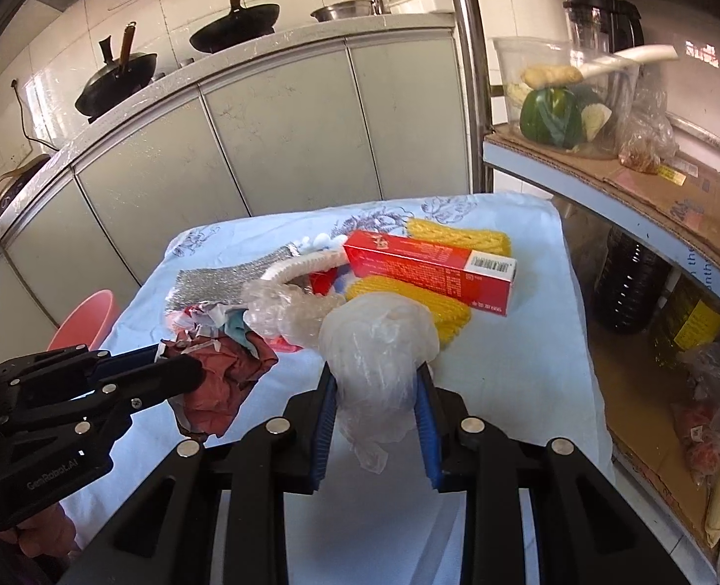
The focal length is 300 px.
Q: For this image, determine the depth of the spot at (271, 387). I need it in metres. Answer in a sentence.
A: The estimated depth of the spot at (271, 387) from the camera is 0.210 metres.
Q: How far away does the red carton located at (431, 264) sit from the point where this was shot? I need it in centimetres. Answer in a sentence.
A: In this image, the depth of the red carton located at (431, 264) is roughly 20.8 centimetres.
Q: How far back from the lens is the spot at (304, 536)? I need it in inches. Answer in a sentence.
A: In camera coordinates, the spot at (304, 536) has a depth of 5.0 inches.
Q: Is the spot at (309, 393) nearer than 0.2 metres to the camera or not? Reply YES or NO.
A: YES
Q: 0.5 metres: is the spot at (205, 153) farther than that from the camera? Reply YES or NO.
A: YES
